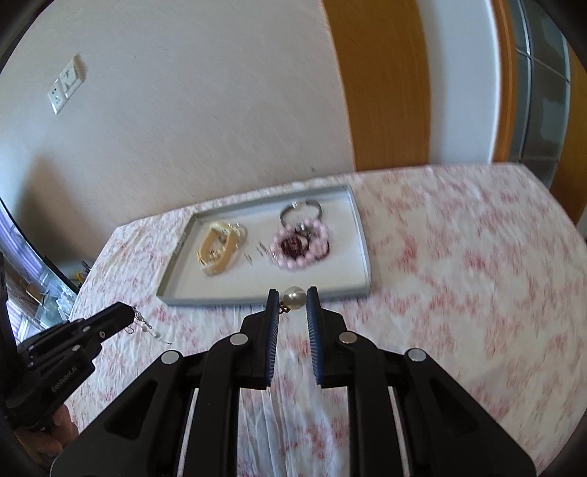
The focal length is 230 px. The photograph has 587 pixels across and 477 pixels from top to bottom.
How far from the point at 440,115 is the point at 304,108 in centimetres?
26.8

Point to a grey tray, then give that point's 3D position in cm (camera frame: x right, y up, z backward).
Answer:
(361,235), at (8.8, 0.4, -28.1)

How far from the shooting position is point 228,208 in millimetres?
400

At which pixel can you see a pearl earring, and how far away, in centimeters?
[294,296], 12.7 centimeters

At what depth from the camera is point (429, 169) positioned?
0.376m

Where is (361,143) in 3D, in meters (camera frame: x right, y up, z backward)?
(0.128, 0.176, -0.380)

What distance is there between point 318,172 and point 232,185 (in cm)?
19.0

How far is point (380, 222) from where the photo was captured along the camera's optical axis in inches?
12.38

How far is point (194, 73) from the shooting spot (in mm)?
295

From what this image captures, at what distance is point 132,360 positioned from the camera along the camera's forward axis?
241 mm

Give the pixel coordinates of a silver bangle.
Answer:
(301, 213)

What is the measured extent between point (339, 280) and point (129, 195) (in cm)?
57.9

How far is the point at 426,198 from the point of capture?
1.065 feet

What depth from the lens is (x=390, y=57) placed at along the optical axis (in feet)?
0.834

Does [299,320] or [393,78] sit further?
[393,78]

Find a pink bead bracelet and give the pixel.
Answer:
[301, 244]

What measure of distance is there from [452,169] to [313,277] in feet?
1.190

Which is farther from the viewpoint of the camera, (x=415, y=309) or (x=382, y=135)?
(x=382, y=135)

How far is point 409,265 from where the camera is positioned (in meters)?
0.254

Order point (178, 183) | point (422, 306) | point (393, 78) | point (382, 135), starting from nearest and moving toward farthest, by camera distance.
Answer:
point (422, 306) → point (393, 78) → point (382, 135) → point (178, 183)

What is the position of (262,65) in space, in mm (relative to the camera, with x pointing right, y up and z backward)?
(-50, 288, -293)
